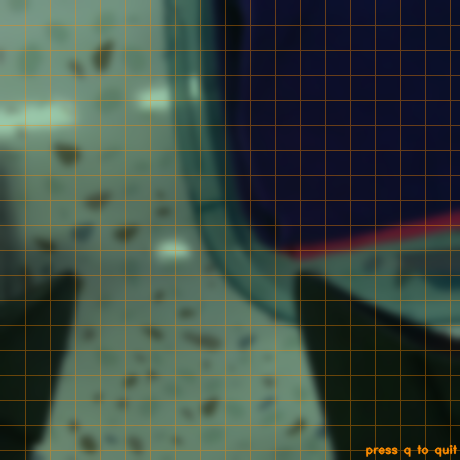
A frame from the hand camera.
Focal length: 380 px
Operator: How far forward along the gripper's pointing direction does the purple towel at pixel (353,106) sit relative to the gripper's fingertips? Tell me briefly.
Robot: 12.0cm.
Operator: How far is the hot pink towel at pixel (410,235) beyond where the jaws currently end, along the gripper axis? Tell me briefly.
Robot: About 7.3cm.
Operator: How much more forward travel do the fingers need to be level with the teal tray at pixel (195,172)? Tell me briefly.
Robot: 5.7cm ahead.
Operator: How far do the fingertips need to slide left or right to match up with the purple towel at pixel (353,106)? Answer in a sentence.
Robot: My estimate is 9.9cm to the right.
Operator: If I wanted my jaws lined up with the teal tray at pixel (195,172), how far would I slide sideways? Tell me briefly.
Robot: 0.5cm to the right, roughly.
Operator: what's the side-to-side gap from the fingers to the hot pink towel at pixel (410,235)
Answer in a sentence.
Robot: It comes to 14.5cm to the right.
